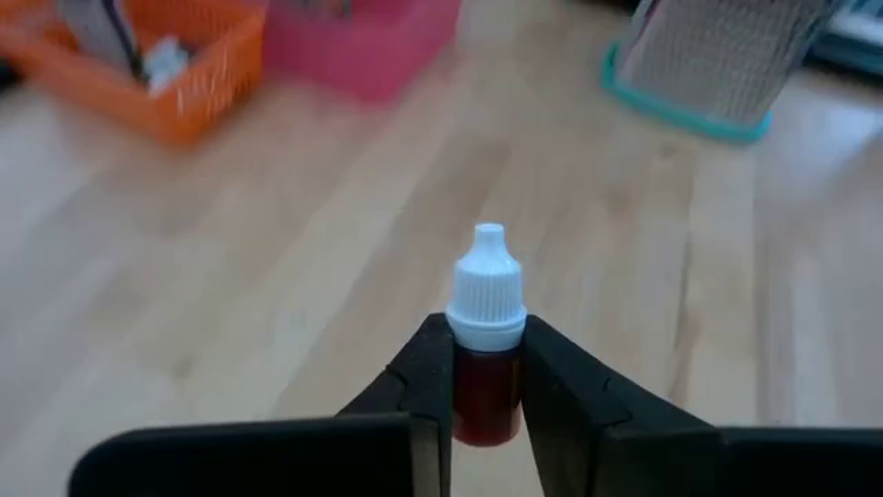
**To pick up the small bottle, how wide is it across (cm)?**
approx. 1.4 centimeters

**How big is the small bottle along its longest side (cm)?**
approx. 4.9 centimeters

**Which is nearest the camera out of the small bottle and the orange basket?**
the small bottle

